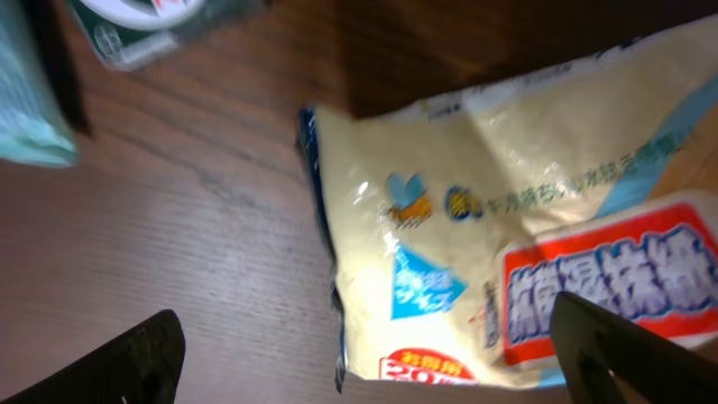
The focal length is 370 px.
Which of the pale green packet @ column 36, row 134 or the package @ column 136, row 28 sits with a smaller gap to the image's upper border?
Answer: the package
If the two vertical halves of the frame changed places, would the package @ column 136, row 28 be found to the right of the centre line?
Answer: yes
